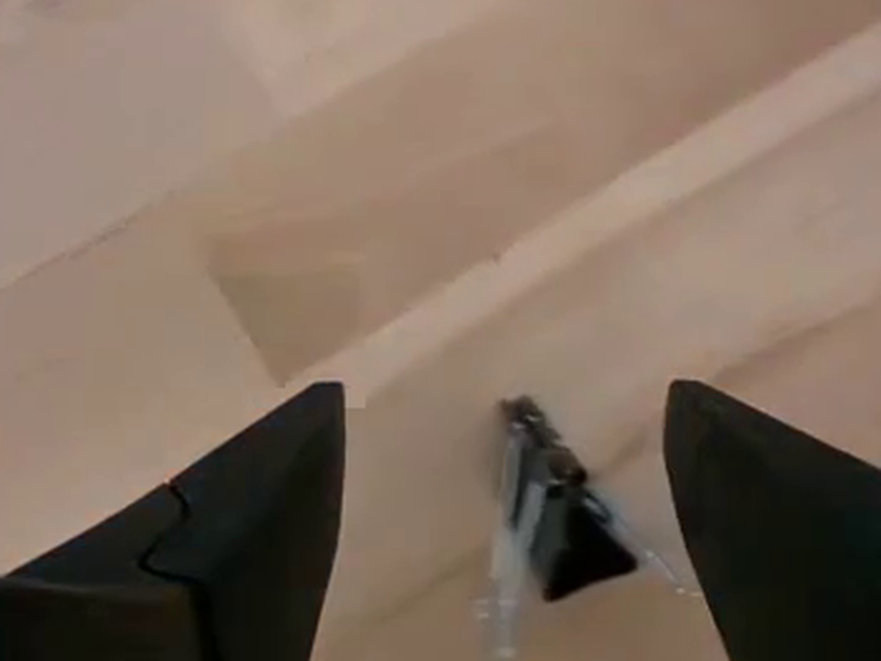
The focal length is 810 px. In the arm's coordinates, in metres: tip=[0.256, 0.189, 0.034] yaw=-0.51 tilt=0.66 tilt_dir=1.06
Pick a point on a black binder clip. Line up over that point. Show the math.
Black binder clip: at (551, 529)
Spot straight below the gripper: (468, 461)
Gap right in the image ~ 0.015 m
Gap up in the image ~ -0.012 m
Image right, in the arm's axes = (cos(yaw), sin(yaw)) = (cos(-0.51), sin(-0.51)) = (0.873, -0.488)
Image up, in the arm's axes = (-sin(yaw), cos(yaw)) = (0.488, 0.873)
Move = gap right * image right + gap up * image up = 0.015 * (0.873, -0.488) + (-0.012) * (0.488, 0.873) = (0.007, -0.018) m
New position = tip + move = (0.256, 0.189) + (0.007, -0.018) = (0.263, 0.171) m
Length of the move = sqrt(0.007**2 + (-0.018)**2) = 0.019 m
Lined up before moving (within 0.02 m)? 0.019 < 0.02, so yes
